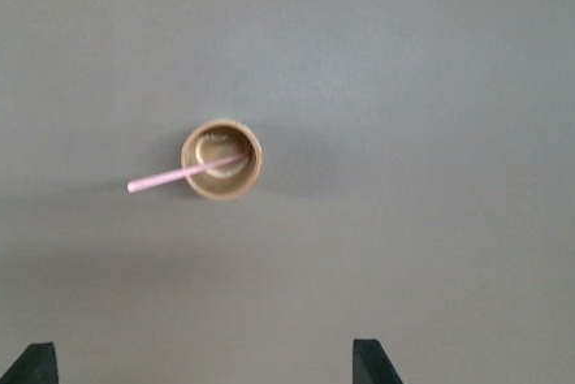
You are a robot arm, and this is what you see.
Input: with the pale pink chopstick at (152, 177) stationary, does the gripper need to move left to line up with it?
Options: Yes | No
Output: Yes
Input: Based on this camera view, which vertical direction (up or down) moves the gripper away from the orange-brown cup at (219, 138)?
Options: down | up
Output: down
